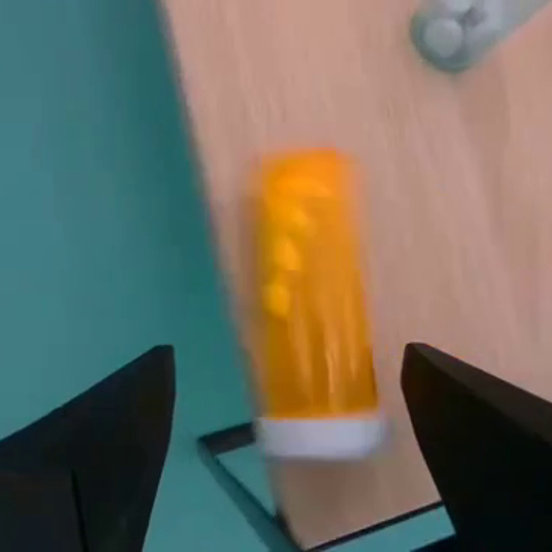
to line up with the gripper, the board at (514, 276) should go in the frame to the left.
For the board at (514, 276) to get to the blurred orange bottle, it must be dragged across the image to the left.
